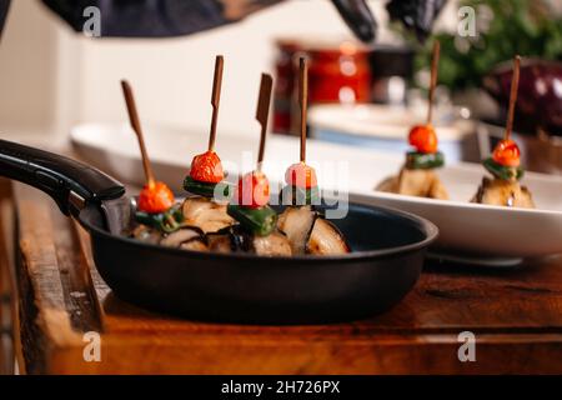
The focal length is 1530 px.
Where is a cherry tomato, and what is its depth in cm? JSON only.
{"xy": [252, 190], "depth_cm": 94.0}
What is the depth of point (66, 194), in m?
0.985
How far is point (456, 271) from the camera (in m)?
1.090
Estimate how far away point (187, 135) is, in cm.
147.4
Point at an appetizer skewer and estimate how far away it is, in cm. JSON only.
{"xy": [305, 198], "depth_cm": 98.7}
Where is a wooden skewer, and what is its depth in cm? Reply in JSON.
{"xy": [138, 131], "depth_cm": 92.0}
